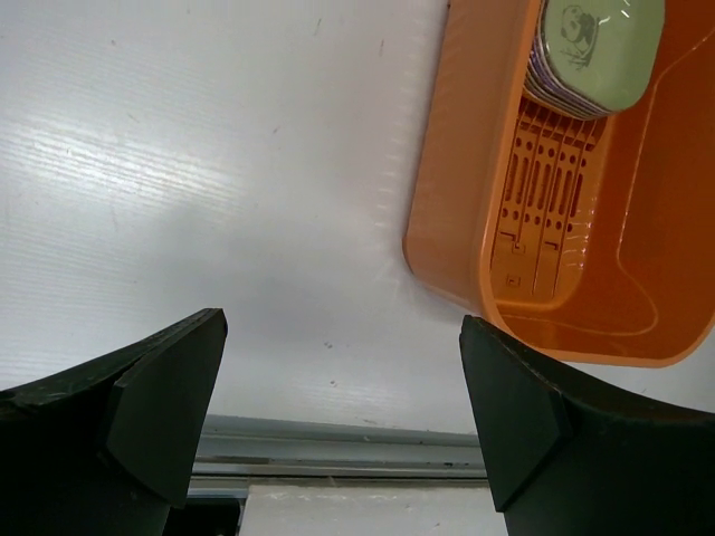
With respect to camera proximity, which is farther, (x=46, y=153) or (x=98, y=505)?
(x=46, y=153)

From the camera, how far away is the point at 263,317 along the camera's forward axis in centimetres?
41.6

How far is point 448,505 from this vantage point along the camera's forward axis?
0.522 meters

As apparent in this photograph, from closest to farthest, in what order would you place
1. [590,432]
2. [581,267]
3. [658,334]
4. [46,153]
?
1. [590,432]
2. [46,153]
3. [658,334]
4. [581,267]

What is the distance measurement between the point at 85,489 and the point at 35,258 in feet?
1.128

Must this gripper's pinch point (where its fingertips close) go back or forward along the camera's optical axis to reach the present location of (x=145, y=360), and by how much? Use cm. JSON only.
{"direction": "back", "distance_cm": 5.2}

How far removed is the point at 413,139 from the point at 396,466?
36.1 cm

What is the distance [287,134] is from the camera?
1.310ft

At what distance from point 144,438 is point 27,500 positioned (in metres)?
0.031

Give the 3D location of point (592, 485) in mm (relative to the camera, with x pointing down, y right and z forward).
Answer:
(32, 36, 66)

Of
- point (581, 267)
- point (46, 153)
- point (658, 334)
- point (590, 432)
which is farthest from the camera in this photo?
point (581, 267)

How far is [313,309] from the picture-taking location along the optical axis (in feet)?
1.419

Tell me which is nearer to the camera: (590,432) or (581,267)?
(590,432)

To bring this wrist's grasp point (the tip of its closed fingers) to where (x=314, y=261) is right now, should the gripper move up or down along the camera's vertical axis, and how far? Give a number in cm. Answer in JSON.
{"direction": "up", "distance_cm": 2.7}

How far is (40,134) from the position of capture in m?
0.334

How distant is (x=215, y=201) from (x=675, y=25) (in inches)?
19.55

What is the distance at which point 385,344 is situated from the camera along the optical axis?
468 millimetres

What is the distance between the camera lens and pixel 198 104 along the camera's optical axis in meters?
0.369

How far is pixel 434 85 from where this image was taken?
0.444 metres

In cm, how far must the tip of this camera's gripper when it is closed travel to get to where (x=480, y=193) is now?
19.6

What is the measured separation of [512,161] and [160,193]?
353 millimetres

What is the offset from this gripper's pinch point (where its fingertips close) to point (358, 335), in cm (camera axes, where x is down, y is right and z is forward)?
(4.9, 0.7, 30.5)

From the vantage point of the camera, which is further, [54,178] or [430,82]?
[430,82]

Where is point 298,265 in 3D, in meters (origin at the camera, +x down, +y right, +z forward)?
(-0.007, -0.056, 0.421)

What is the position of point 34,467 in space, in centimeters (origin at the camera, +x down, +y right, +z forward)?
(2.9, -4.8, 6.4)

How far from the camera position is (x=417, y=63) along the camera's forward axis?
43.4 centimetres

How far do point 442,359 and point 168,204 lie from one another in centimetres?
32.6
